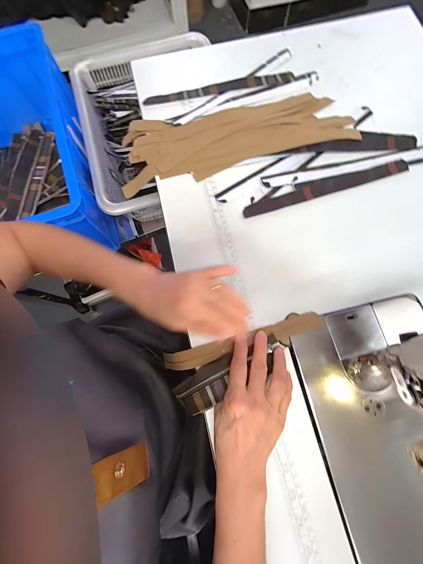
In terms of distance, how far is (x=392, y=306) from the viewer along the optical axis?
0.290 metres

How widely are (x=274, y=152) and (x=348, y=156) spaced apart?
0.116 meters

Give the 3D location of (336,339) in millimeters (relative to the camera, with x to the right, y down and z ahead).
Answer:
(158, 73, 283)

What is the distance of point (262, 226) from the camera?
1.057ft

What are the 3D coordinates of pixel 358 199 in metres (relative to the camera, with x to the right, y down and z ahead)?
(0.221, -0.124, 0.334)

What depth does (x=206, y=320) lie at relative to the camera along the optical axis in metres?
0.225

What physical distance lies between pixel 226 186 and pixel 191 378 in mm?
276

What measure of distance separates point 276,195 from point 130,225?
0.410 metres

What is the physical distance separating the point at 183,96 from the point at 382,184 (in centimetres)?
35.4

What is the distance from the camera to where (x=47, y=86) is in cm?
60.3

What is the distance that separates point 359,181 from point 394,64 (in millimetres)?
268

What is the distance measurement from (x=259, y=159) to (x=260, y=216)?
97 mm

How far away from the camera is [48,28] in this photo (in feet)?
4.043

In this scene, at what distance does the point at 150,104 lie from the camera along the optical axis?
37.9 centimetres

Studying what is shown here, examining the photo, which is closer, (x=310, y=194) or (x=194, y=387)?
(x=194, y=387)

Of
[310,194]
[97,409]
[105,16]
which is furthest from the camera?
[105,16]

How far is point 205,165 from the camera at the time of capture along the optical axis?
0.339 metres

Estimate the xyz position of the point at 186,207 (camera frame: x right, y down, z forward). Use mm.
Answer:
(-37, -111, 329)

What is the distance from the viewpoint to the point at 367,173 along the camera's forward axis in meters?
0.338

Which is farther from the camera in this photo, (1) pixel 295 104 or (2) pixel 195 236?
(1) pixel 295 104

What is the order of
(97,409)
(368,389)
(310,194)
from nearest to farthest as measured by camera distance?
(97,409), (368,389), (310,194)

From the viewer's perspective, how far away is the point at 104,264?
0.262 meters

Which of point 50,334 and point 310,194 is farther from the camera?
point 310,194
